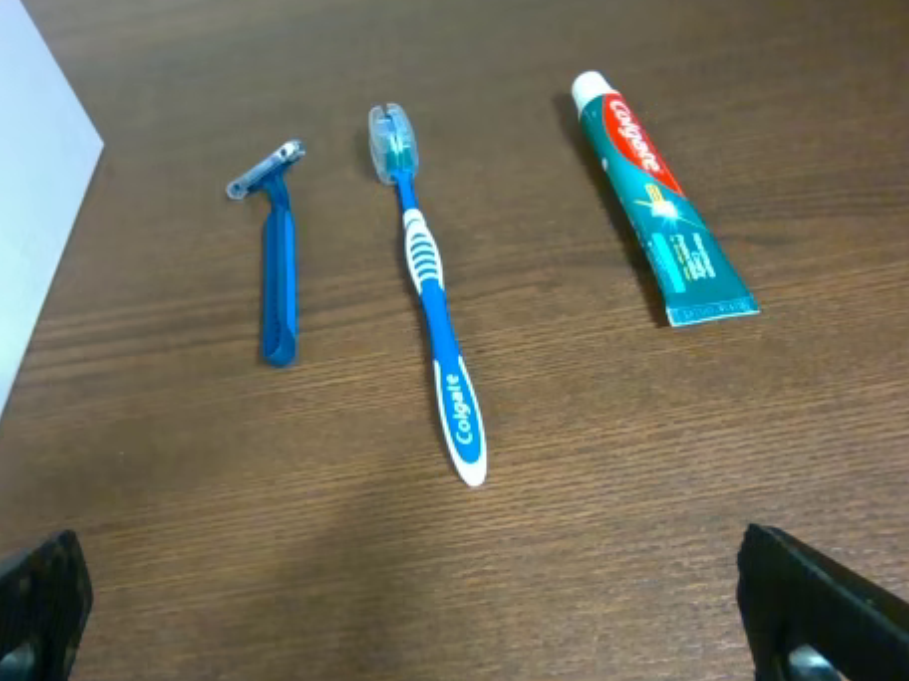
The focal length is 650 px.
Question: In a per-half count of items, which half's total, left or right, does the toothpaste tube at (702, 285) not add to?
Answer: Left.

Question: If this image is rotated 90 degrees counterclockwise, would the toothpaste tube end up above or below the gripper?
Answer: Above.

